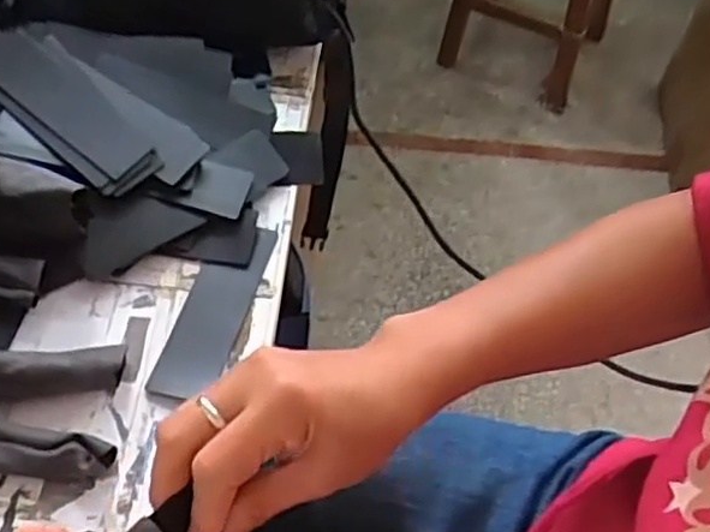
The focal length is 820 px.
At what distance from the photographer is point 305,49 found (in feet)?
2.33

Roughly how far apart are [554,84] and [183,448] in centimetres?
152.8

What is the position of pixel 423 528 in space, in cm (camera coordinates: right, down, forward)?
(4.8, 18.5, 58.0)

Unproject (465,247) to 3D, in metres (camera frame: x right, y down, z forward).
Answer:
(0.197, -0.032, 1.474)

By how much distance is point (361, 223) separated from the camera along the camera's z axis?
5.271 feet

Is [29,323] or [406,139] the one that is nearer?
[29,323]

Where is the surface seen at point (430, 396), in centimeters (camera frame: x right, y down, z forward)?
(3.6, 6.3, 39.6)

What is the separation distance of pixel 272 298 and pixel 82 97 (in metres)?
0.21

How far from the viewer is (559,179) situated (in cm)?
167.3

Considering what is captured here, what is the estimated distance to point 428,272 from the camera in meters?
1.43

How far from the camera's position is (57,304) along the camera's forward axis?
57.4cm

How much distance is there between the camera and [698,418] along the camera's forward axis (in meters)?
0.37

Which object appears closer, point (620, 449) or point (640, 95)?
point (620, 449)

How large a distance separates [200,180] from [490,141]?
1.20m

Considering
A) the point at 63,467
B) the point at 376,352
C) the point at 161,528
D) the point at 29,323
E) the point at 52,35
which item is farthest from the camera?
the point at 52,35

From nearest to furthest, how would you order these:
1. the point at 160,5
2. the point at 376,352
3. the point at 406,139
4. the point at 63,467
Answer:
the point at 376,352 → the point at 63,467 → the point at 160,5 → the point at 406,139

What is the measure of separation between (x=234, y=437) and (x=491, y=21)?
1593mm

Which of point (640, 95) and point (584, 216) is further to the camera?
point (640, 95)

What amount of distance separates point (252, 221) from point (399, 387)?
26.9 cm

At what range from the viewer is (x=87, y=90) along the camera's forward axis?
0.63 meters

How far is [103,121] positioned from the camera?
613mm

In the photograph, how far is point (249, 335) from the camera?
585 mm

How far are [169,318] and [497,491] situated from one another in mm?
254
